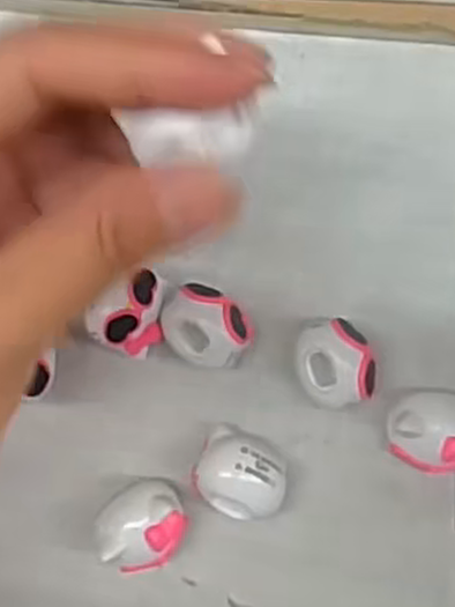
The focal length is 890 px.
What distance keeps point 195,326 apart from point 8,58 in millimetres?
120

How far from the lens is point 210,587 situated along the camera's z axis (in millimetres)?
264

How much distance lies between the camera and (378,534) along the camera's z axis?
0.869ft

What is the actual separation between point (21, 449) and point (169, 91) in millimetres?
152

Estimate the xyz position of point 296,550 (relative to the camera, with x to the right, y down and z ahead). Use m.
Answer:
(0.019, 0.070, 0.264)

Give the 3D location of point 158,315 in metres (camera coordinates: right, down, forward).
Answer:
(-0.020, 0.003, 0.258)

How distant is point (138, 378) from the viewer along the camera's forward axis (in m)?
0.271

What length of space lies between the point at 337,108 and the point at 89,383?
11.4 cm

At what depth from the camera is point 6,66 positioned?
0.482 feet

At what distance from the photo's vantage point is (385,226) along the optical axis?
27.1 centimetres

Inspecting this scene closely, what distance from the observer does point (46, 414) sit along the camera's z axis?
0.270 m

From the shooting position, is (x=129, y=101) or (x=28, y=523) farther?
(x=28, y=523)

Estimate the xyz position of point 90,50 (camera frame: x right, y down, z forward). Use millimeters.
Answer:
(-23, -43, 148)

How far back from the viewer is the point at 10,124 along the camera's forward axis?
0.152m

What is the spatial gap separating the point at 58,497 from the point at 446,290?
0.427 ft

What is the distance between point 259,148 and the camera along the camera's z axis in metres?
0.273

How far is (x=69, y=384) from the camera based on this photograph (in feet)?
0.885

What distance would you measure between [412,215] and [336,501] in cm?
8.7

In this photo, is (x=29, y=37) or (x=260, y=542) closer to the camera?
(x=29, y=37)

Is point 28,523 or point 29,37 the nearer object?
point 29,37

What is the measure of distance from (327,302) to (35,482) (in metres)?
0.102
